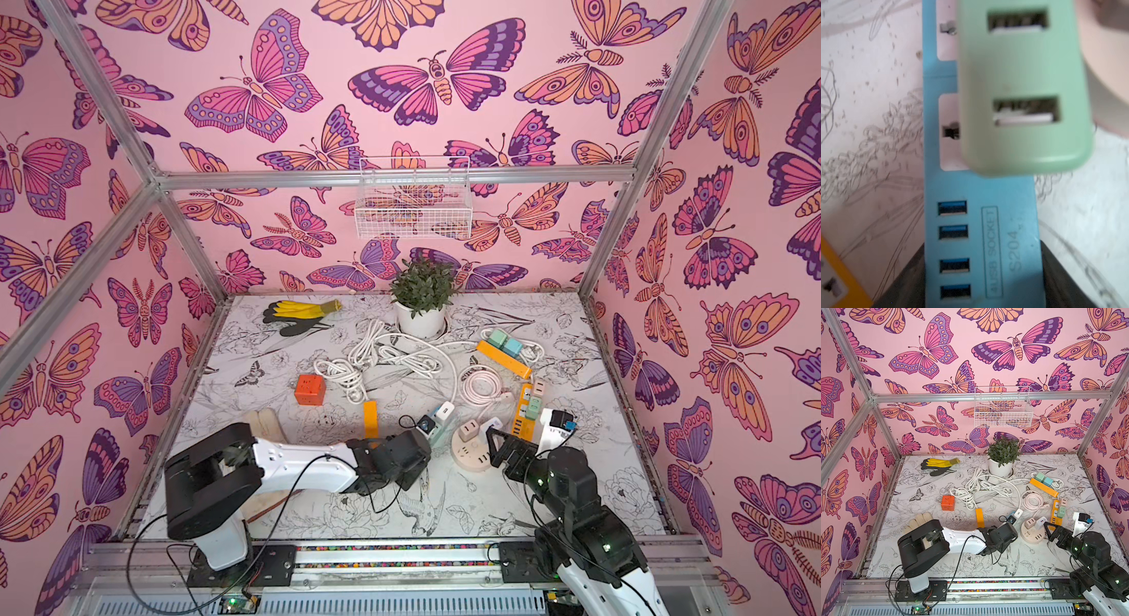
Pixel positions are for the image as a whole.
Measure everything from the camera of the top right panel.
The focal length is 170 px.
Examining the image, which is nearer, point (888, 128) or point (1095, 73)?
point (1095, 73)

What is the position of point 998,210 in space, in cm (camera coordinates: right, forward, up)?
(1.0, 7.0, -2.1)

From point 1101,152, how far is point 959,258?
0.303 feet

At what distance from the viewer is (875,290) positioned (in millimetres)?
109

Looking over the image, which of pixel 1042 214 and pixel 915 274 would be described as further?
pixel 1042 214

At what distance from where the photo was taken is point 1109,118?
0.282ft

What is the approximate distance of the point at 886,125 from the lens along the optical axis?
11.9 centimetres

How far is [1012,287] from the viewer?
2.59 inches

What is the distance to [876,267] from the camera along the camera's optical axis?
0.363 feet

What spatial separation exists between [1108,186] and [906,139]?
125 millimetres

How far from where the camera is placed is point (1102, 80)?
2.84 inches

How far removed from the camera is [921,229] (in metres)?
0.109

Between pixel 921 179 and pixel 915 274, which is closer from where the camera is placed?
pixel 915 274

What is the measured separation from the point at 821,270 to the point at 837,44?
0.463 feet

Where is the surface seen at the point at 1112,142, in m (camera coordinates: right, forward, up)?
(0.080, 0.095, 0.006)

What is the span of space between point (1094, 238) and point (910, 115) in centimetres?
13.0

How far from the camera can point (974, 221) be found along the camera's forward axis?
0.070 metres
